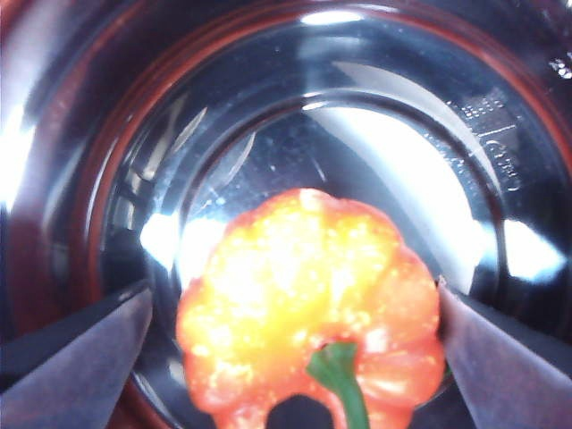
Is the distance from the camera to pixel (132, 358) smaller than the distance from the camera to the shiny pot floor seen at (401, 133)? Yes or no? yes
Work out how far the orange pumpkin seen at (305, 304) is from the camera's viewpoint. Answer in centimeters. 9.8
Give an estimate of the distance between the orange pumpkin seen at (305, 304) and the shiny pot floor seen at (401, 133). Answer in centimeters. 9.0
